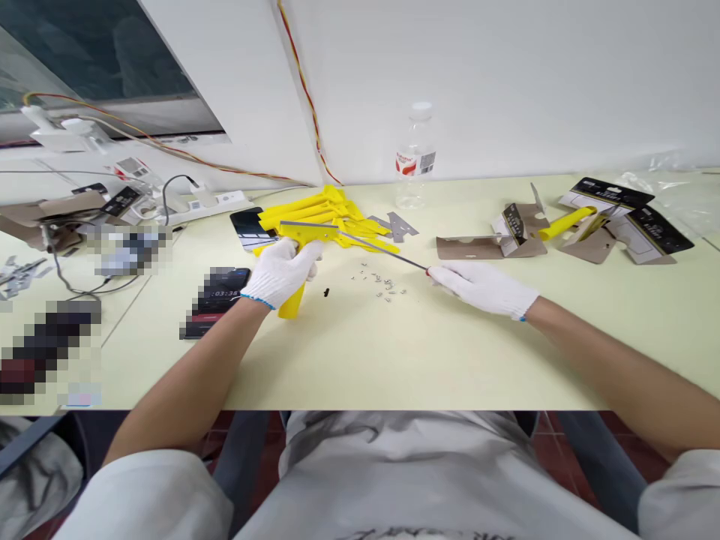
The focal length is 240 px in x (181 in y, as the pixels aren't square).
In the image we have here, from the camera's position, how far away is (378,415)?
1.181ft

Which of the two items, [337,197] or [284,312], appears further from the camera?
[337,197]

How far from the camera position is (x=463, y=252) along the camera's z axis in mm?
439

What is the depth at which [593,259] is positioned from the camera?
16.23 inches

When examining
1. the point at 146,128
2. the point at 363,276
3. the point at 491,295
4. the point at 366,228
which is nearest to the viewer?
the point at 491,295

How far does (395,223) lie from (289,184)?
1.058 feet

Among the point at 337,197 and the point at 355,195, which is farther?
the point at 355,195

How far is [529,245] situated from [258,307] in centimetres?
45.3

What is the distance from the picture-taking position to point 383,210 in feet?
1.77

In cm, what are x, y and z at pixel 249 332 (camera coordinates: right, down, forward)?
(-13.7, 10.2, 29.6)

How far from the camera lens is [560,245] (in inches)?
17.01

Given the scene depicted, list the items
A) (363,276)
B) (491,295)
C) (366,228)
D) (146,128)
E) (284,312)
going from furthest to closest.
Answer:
(146,128)
(366,228)
(363,276)
(284,312)
(491,295)

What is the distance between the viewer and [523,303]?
0.886 feet

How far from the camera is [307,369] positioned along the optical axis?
1.069ft

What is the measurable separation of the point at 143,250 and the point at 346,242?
42.1 centimetres

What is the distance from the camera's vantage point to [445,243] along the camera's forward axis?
18.00 inches

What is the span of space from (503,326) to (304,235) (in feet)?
1.08

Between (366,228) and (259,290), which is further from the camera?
(366,228)

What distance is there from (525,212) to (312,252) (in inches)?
18.33

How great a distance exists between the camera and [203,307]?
40.0 cm

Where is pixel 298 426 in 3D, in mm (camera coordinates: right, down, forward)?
(-116, 386, 445)

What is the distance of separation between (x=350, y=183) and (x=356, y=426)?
640mm

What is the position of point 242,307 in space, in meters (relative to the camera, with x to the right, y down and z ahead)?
(-0.140, 0.059, 0.287)
